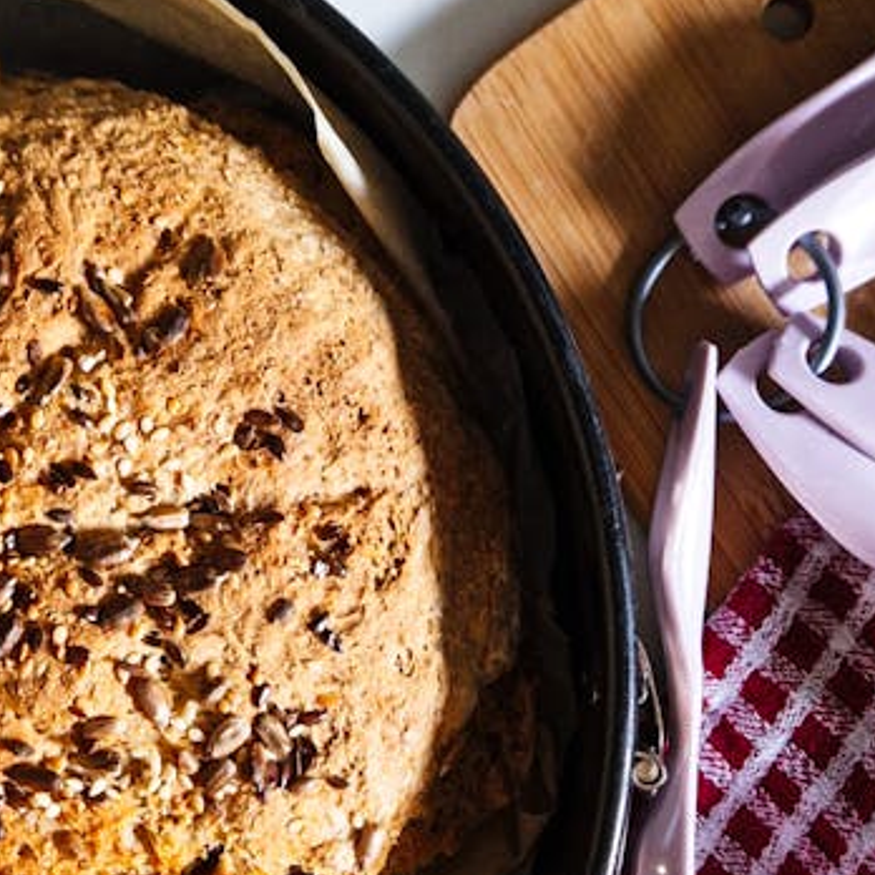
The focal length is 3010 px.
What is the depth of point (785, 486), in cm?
51.1
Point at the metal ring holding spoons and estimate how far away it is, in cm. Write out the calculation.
Location: (667, 260)
Opposite edges: (629, 330), (846, 295)
Span in the image = √((846 - 629)² + (330 - 295)²) = 220 px
Actual span ≈ 3.6 cm
Depth = focal length × actual span / span in the image = 3010 × 3.6 / 220 = 49.3 cm
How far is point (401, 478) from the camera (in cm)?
45.3
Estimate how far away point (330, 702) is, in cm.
44.5
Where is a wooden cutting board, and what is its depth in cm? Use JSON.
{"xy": [750, 61], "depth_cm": 51.6}
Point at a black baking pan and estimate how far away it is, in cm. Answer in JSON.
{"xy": [456, 230], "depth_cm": 47.4}
